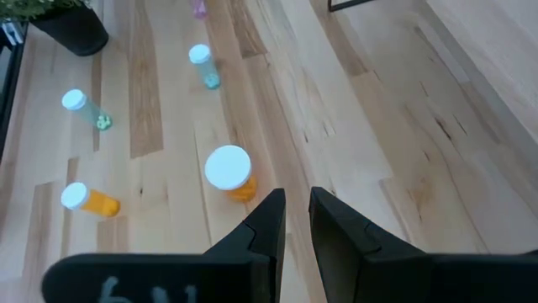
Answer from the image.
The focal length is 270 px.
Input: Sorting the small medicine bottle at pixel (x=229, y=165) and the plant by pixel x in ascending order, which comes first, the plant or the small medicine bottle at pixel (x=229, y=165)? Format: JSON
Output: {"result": "the plant"}
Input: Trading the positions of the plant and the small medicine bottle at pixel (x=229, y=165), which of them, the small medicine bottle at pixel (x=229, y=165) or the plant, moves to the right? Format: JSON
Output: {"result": "the plant"}
